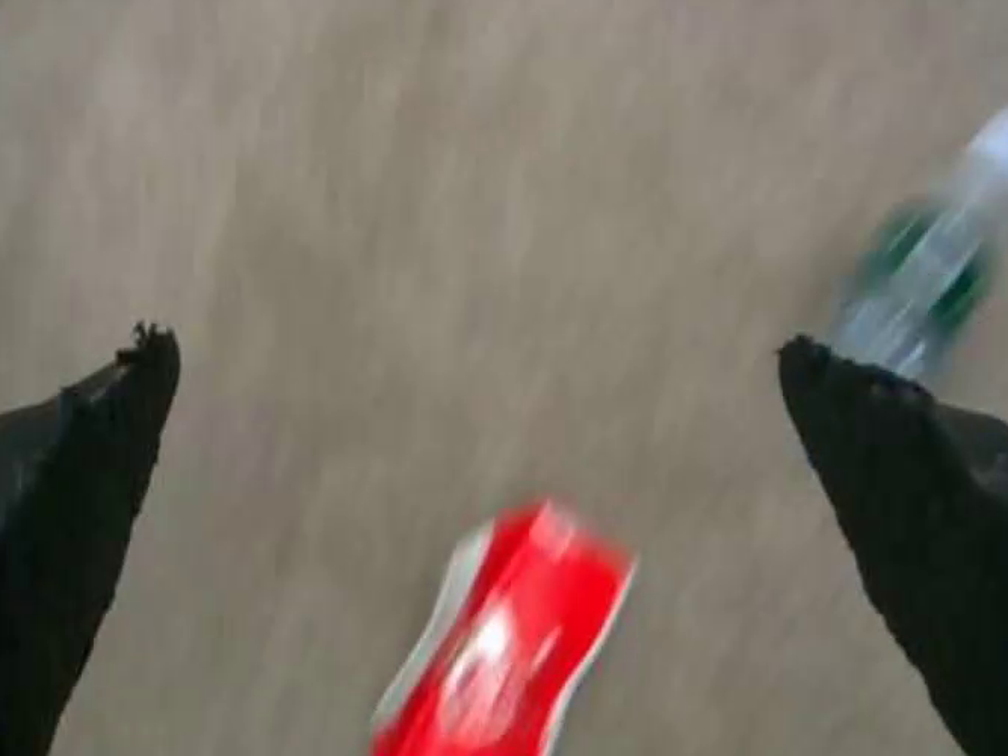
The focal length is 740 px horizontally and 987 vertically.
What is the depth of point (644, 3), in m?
0.587
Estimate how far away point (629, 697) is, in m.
0.401
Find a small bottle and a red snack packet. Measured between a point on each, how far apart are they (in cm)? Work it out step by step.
Small bottle: at (921, 281), depth ≈ 40.1 cm
Red snack packet: at (467, 717), depth ≈ 37.2 cm
Offset in the image plane ≈ 30.2 cm
Depth offset = 40.1 − 37.2 = 2.9 cm
Straight-line distance = √(offset in the image plane² + depth offset²) = √(30.2² + 2.9²) = 30.3 cm
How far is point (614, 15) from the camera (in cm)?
58.7
